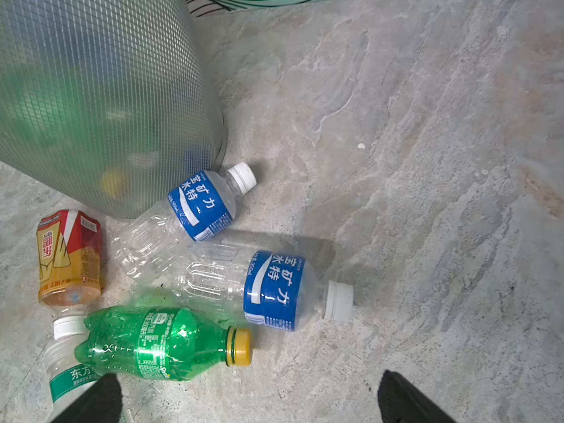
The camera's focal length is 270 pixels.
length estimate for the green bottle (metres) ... 0.15
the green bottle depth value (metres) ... 0.23
